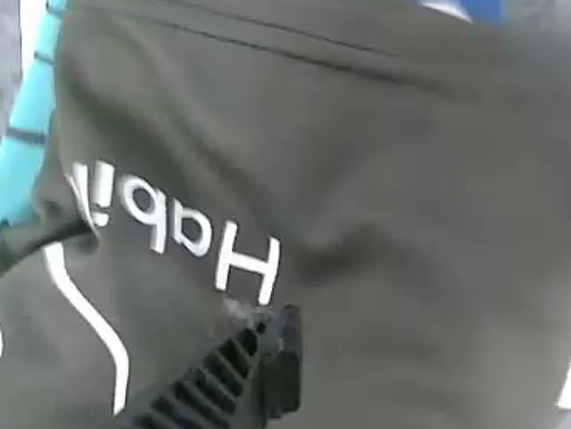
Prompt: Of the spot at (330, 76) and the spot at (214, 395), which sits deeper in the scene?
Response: Given the spot at (330, 76) and the spot at (214, 395), the farther one from the lens is the spot at (330, 76).

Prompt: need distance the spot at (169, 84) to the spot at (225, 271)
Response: The distance from the spot at (169, 84) to the spot at (225, 271) is 0.053 m.

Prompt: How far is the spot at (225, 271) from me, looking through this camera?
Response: The camera depth at the spot at (225, 271) is 0.192 m.

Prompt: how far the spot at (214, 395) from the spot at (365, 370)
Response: Going straight from the spot at (214, 395) to the spot at (365, 370) covers 0.097 m.

